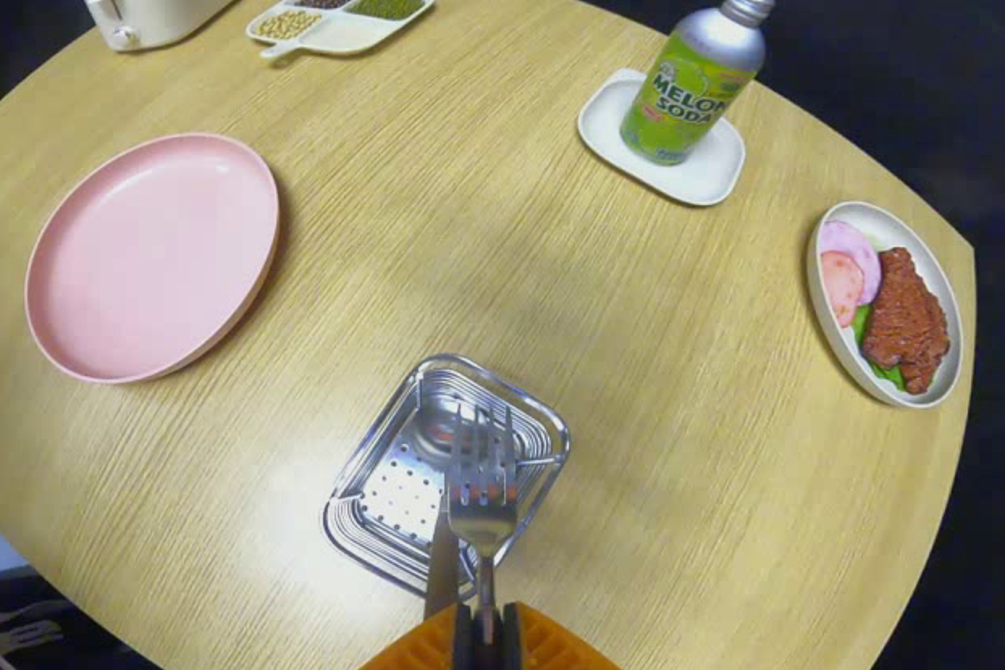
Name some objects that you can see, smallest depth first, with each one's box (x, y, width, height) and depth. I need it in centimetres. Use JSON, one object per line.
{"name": "metal tray", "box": [323, 354, 246, 242], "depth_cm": 29.0}
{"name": "pink plate", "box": [26, 132, 254, 251], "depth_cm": 30.2}
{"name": "brown fried meat", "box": [861, 247, 89, 147], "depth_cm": 32.7}
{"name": "white divided dish", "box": [577, 69, 168, 138], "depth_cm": 35.9}

